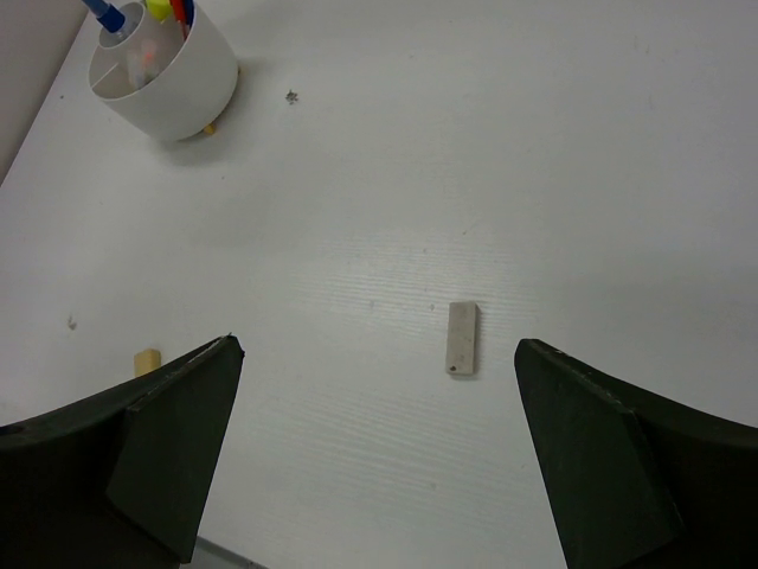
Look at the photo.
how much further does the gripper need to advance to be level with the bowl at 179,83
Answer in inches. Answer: 15.0 inches
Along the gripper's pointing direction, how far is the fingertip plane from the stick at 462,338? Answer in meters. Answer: 0.114 meters
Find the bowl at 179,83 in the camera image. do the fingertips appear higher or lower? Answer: Lower
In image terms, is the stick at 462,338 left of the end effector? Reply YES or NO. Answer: NO
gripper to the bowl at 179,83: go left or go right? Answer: Left
